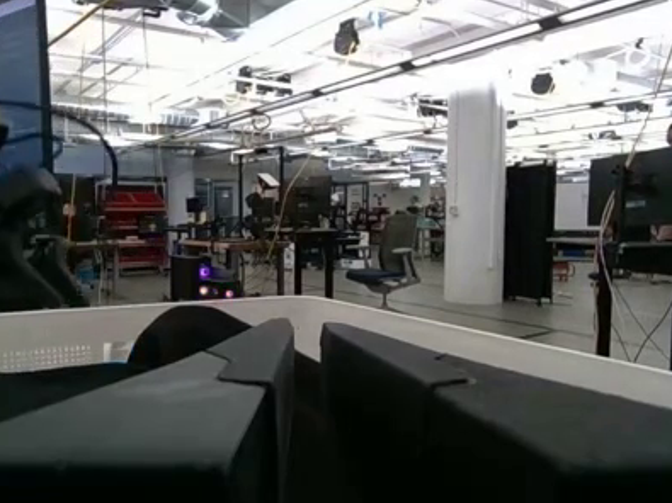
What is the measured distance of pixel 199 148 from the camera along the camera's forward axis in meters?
5.669

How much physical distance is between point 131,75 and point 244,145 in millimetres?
1340

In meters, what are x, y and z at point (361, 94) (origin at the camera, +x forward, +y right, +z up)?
(5.916, 0.248, 1.659)

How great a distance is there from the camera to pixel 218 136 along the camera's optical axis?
5731 mm

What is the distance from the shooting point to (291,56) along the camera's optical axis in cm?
568.4

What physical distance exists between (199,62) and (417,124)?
7.794 feet

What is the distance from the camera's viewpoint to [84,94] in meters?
5.058

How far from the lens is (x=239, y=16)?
441.3cm

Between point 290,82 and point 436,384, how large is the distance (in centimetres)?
602.8

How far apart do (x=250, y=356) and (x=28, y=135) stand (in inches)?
40.54

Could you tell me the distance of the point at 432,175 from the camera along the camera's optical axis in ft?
20.415

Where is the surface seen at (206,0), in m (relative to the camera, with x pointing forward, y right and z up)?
(4.257, -1.026, 1.990)

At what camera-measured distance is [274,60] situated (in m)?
5.687

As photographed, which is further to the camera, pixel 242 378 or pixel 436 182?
pixel 436 182

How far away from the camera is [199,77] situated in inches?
212.65

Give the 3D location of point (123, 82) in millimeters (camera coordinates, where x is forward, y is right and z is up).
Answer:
(5162, -2083, 1664)

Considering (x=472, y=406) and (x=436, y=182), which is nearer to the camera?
(x=472, y=406)

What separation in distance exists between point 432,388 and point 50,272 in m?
0.536

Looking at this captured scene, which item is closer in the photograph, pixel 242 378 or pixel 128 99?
pixel 242 378

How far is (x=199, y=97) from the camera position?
5.558 metres

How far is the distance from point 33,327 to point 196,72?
5.452 meters
